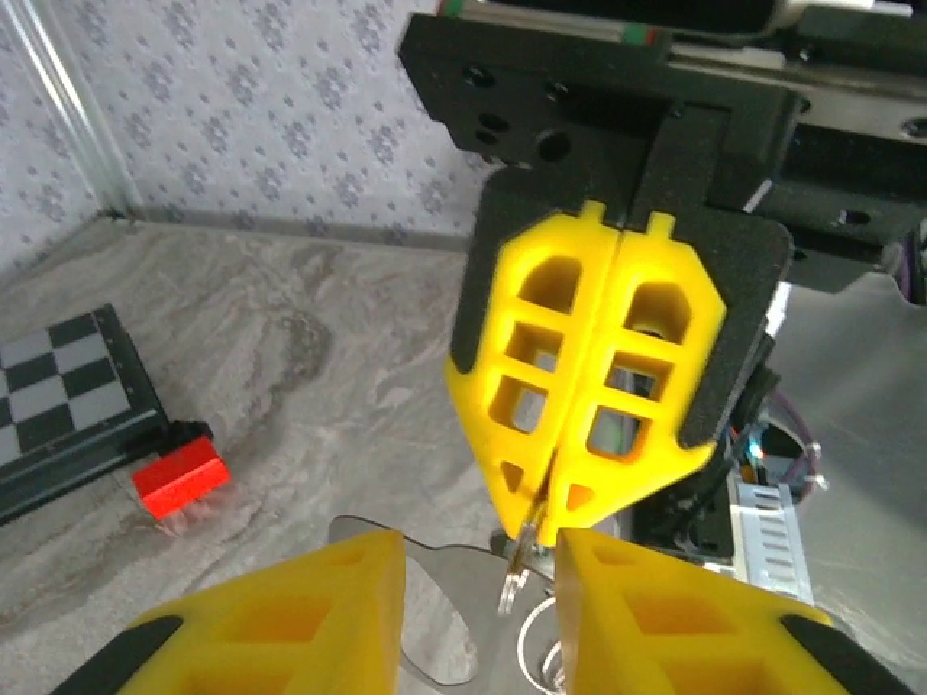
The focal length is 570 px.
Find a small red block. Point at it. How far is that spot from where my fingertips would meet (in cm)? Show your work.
Where the fingertips would meet: at (478, 562), depth ≈ 9.3 cm
Small red block: at (178, 478), depth ≈ 42.4 cm
Forward = object depth − fingertip depth = 42.4 − 9.3 = 33.1 cm
Right of the fingertips ≈ -22.1 cm
Down from the fingertips ≈ 6.3 cm
Distance = √(forward² + right² + down²) = √(33.1² + (-22.1)² + 6.3²) = 40.3 cm
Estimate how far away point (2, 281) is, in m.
0.688
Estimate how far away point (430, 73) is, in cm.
10.9
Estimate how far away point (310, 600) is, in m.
0.071
